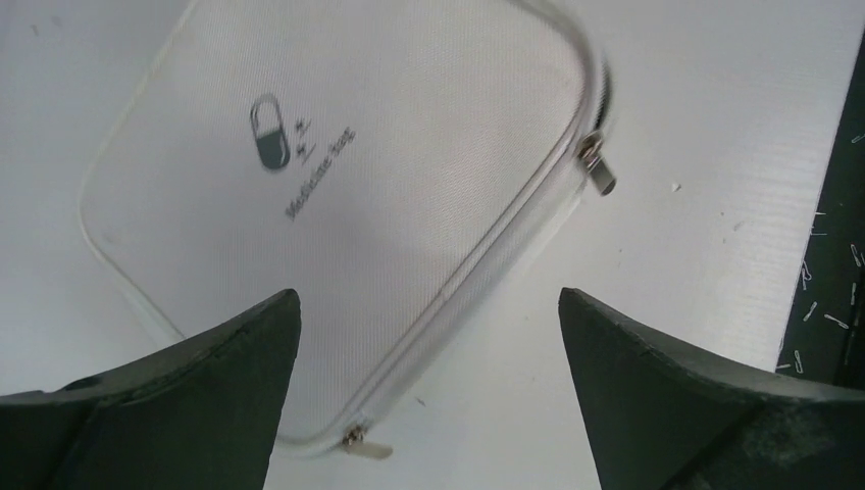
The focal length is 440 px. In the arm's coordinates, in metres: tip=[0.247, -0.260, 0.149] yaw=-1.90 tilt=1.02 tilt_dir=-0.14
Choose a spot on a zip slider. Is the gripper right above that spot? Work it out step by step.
Zip slider: pixel (367, 449)
Going straight down, the gripper lands at: (496, 297)
Offset right in the image ≈ -0.090 m
Offset up in the image ≈ -0.102 m
Image right, in the arm's axes = (cos(yaw), sin(yaw)) = (cos(-1.90), sin(-1.90)) = (-0.323, -0.946)
Image up, in the arm's axes = (-sin(yaw), cos(yaw)) = (0.946, -0.323)
Move = offset right · image right + offset up · image up = -0.090 · (-0.323, -0.946) + (-0.102) · (0.946, -0.323) = (-0.067, 0.118) m
New position = tip + move = (0.247, -0.260) + (-0.067, 0.118) = (0.180, -0.142) m
Length of the move = √((-0.067)² + 0.118²) = 0.136 m
Lined up (within 0.02 m)? 0.136 ≥ 0.02, so no
